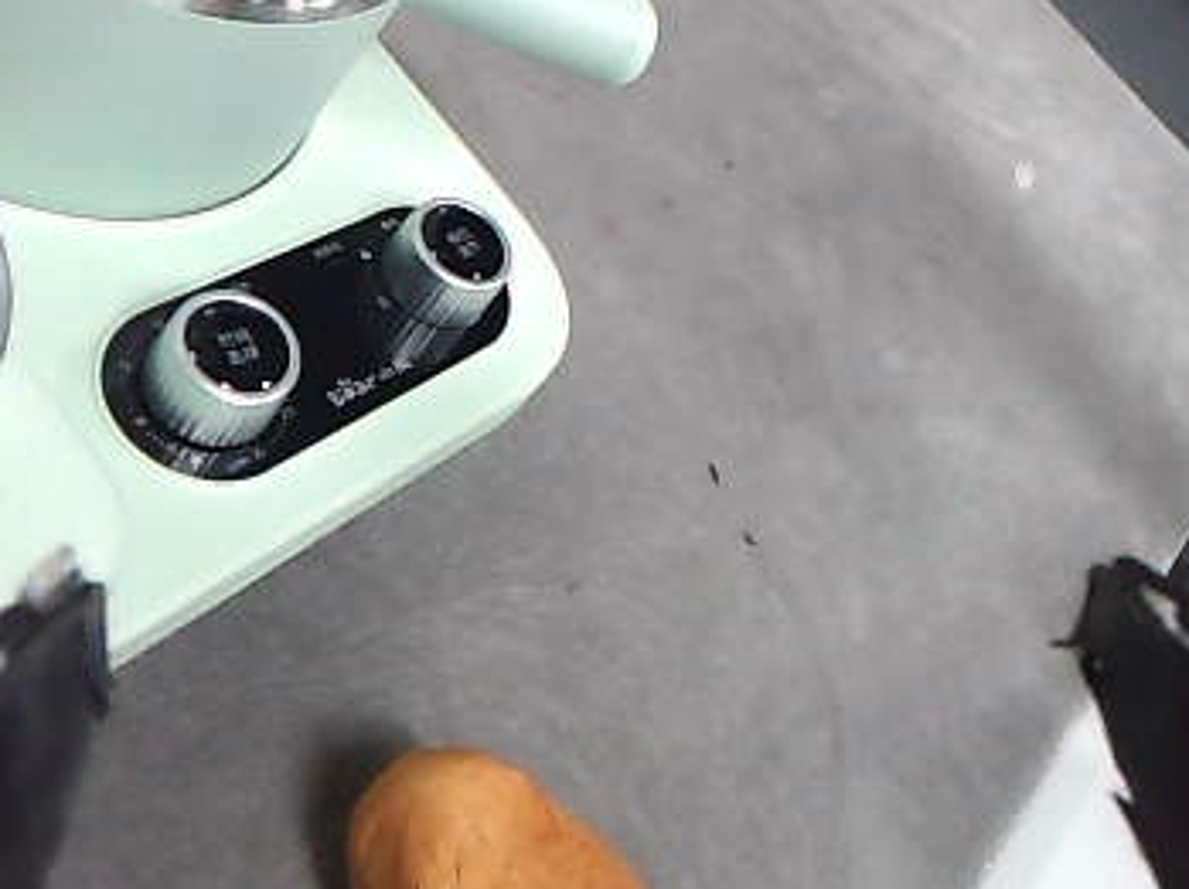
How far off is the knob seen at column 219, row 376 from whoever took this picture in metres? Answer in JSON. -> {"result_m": 0.366}
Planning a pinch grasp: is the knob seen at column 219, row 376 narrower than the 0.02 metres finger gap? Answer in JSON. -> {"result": false}
